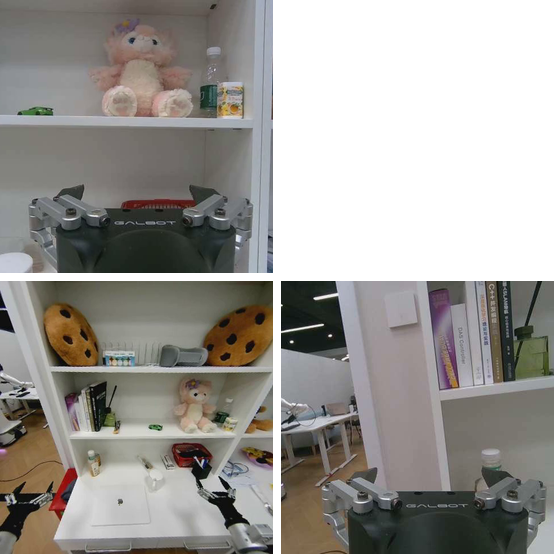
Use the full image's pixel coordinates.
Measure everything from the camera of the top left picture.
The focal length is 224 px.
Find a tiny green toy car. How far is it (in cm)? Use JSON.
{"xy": [35, 111], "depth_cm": 47.9}
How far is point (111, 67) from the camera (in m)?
0.544
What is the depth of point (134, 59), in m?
0.543
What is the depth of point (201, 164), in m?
0.675
